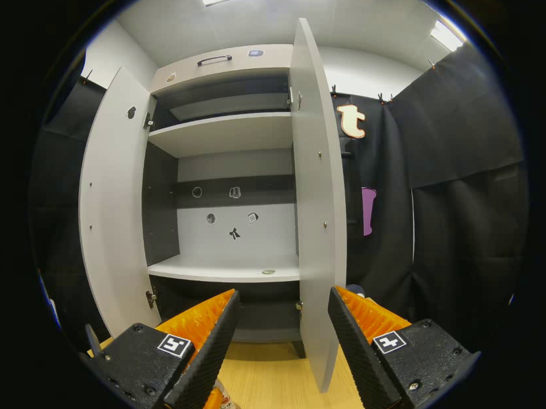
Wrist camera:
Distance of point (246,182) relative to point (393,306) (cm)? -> 117.5cm
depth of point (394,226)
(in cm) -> 92.6cm
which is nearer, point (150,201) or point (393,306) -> point (150,201)
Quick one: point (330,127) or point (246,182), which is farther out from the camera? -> point (246,182)
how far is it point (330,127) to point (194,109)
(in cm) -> 65.2cm
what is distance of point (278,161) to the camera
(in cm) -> 78.4cm
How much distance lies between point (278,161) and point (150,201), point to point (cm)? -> 51.2cm
